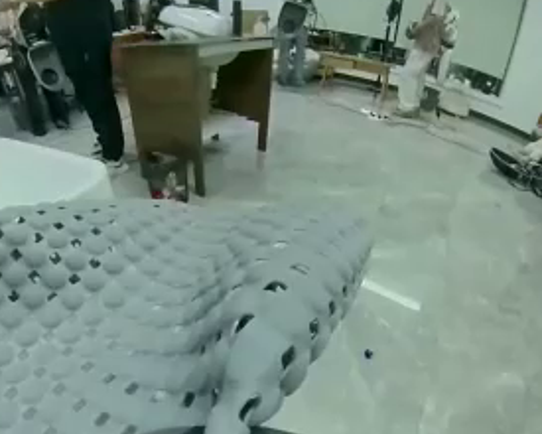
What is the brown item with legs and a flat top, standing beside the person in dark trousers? A desk
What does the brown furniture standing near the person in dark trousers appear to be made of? Wood
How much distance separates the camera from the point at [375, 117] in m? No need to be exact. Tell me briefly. Somewhere near 3.2 m.
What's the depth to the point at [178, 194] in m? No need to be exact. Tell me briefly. It's about 1.5 m away.
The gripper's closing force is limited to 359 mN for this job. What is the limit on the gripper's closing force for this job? The gripper's closing force is limited to 359 mN.
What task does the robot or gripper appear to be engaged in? It appears to be handling a large, bumpy grey mat or sheet.
